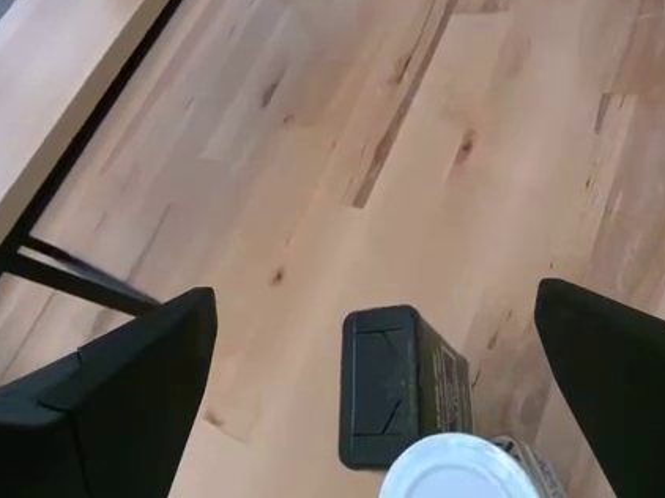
**Along the gripper's pointing direction, would the dark tin near (399, 385) lie beyond a 2 cm advance?
(A) Yes
(B) No**
(A)

